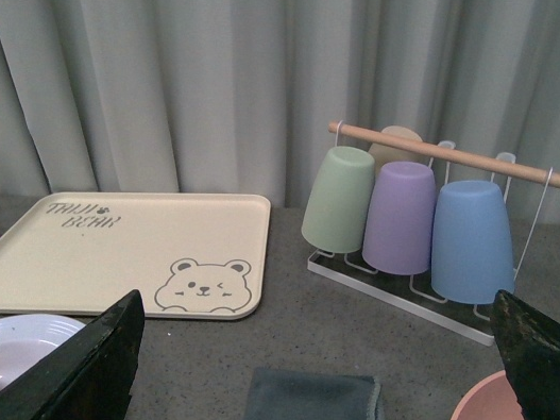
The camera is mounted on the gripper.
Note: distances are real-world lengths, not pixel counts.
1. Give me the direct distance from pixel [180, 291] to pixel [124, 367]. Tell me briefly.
Roughly 43.7 centimetres in a straight line.
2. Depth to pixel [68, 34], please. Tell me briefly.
Close to 58.8 centimetres.
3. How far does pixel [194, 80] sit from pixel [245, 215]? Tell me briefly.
21.3 centimetres or so.
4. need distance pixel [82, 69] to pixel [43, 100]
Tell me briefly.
Just about 7.3 centimetres.
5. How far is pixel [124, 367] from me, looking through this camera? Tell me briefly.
About 8.9 centimetres from the camera.
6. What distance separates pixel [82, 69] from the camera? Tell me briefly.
Roughly 60.9 centimetres from the viewpoint.
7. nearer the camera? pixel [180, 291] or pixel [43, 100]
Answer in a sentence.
That would be pixel [180, 291].
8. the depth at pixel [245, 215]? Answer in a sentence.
It's about 65.5 centimetres away.
